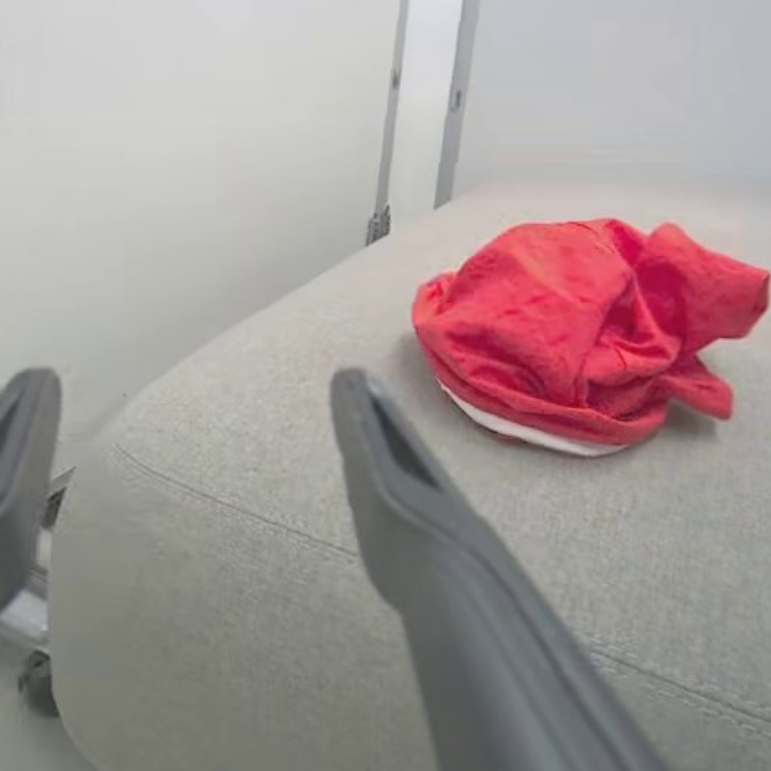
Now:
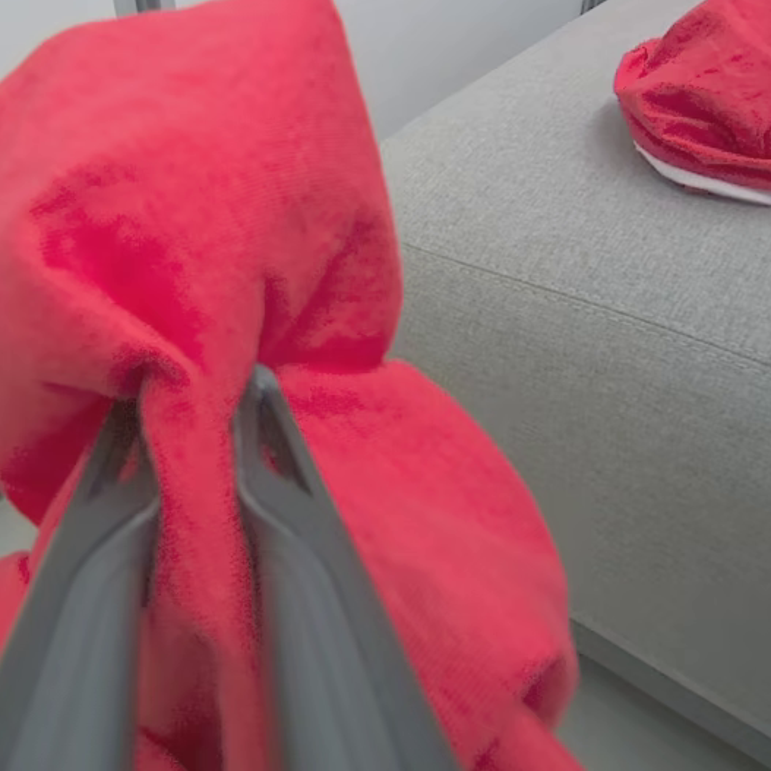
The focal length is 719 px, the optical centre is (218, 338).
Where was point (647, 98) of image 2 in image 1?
[449, 337]
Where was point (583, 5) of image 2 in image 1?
[367, 237]
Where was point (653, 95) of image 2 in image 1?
[455, 334]
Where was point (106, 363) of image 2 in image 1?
moved
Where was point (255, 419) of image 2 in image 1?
moved
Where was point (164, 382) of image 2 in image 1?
moved
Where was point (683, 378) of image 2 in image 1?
hidden
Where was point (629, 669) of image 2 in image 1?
out of view
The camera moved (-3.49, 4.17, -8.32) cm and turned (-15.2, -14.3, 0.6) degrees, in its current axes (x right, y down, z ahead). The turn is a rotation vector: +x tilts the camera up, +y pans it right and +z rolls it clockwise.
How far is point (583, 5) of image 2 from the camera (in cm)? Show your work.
Same point in image 1: (367, 237)
Lens distortion: small
With the camera's turn undone = (367, 237) rotated by (15.2, 14.3, -0.6) degrees = (589, 6)
Shift in x = 589 − 583 = 6 px, too small to triangulate
Estimated depth ≈ 143.0 cm
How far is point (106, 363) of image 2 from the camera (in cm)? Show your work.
Same point in image 1: it moved, so can't triangulate
Estimated depth ≈ 8.9 cm
